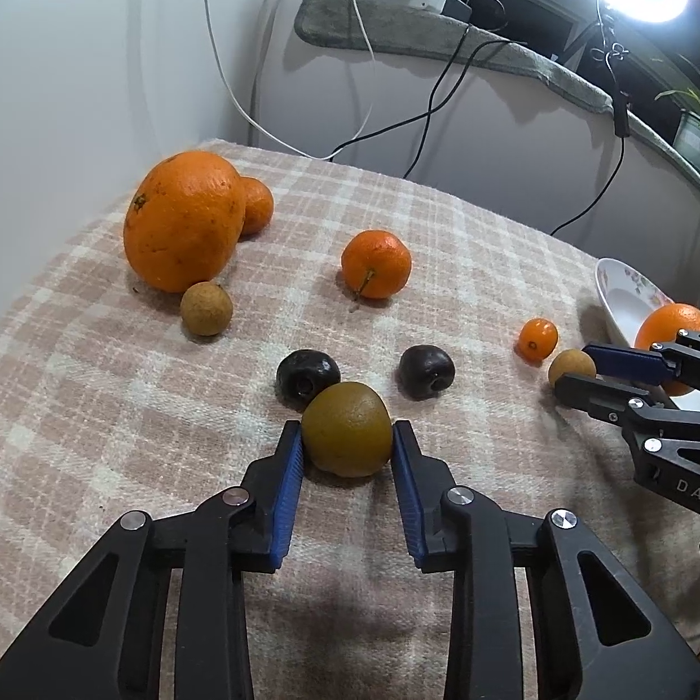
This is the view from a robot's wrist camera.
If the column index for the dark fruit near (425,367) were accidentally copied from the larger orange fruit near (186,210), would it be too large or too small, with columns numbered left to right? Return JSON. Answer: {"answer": "too small"}
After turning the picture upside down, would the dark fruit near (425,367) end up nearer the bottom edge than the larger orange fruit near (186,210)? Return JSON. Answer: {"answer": "no"}
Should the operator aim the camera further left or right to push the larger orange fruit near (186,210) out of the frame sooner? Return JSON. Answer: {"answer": "right"}
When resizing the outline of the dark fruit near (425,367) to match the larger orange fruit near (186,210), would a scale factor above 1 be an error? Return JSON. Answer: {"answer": "no"}
